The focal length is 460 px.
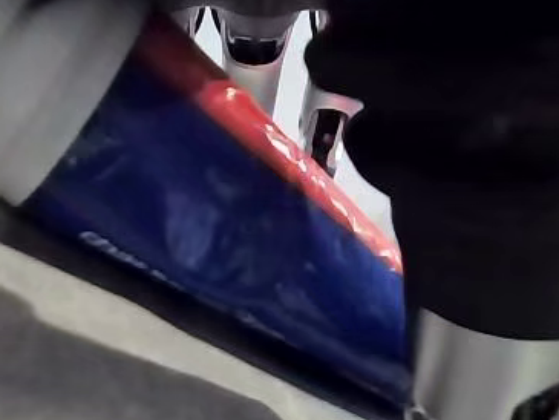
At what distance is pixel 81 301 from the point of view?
71 millimetres

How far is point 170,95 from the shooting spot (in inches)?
2.71

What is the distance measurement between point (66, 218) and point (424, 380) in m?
0.062

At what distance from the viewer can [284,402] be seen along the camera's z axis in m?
0.081

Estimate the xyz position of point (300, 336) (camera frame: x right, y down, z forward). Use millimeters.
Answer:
(4, 23, 85)

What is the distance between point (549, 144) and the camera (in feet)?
0.155

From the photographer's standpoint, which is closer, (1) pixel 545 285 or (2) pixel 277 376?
(1) pixel 545 285

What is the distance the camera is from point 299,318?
3.31 inches

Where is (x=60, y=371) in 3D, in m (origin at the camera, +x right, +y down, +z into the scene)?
(-0.028, 0.021, 0.057)

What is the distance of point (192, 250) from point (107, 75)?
30mm

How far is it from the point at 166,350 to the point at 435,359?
0.042m

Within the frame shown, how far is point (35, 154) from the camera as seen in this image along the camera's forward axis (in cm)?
6.1

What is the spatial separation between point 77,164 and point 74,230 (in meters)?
0.013

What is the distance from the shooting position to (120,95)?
67mm

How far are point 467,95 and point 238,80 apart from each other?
0.347 feet

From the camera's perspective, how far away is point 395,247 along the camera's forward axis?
10.0 cm

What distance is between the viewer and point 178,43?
2.77 inches

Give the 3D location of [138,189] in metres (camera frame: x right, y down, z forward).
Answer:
(-0.022, -0.003, 0.071)

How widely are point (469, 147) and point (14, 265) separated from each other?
6.5 cm

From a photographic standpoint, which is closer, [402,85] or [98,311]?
[402,85]

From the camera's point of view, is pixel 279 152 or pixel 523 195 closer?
pixel 523 195
